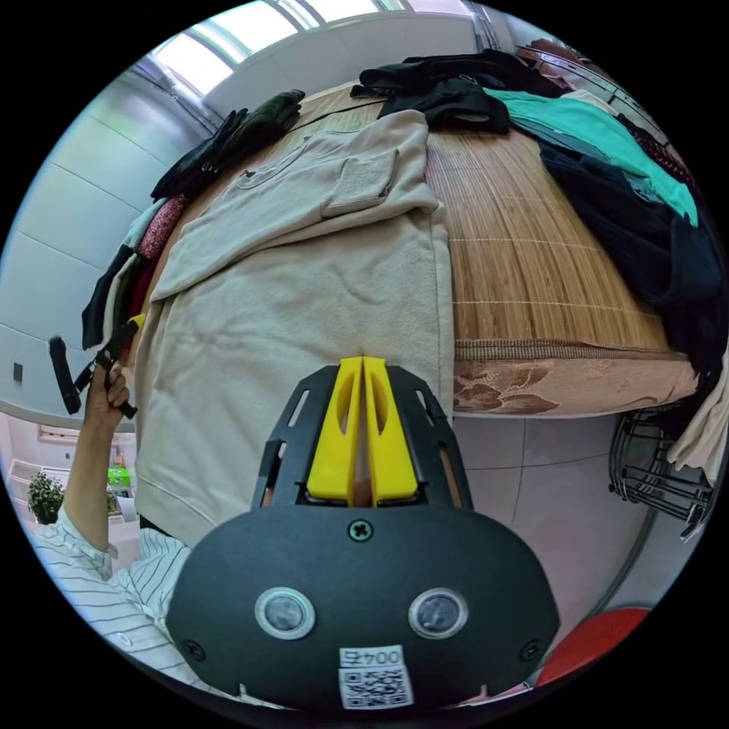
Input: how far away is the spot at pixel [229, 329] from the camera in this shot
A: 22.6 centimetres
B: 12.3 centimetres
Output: A
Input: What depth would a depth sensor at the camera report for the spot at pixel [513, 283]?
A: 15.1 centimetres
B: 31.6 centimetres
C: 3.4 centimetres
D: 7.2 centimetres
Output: A
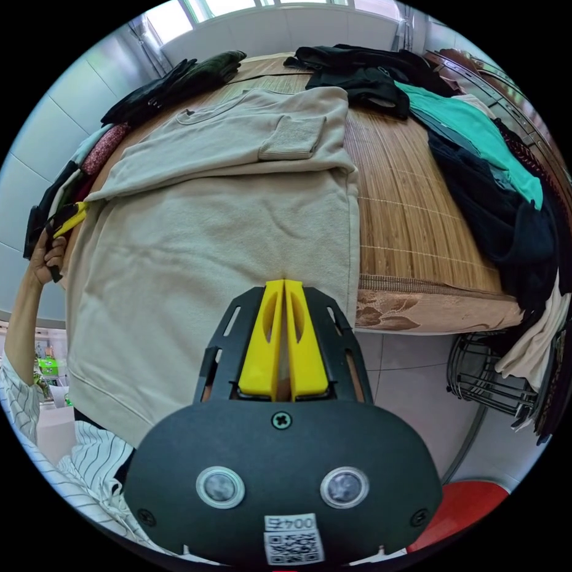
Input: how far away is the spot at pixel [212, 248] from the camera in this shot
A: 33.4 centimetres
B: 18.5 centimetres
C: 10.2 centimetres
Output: B
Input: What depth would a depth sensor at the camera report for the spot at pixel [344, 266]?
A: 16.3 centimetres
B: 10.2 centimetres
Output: A
